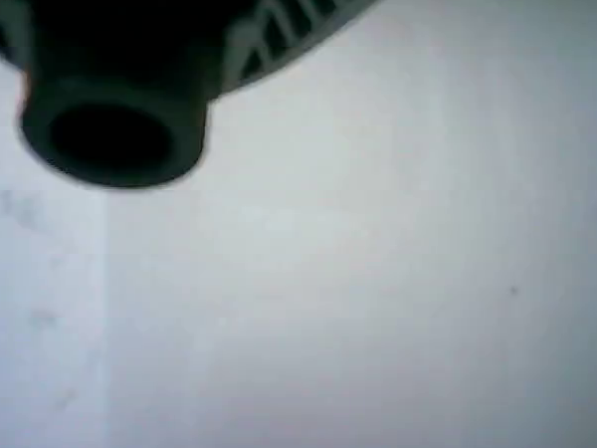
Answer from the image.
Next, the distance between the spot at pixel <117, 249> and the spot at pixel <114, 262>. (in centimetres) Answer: 0.6
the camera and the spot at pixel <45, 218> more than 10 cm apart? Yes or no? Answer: yes
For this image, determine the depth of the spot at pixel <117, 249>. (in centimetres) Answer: 21.4
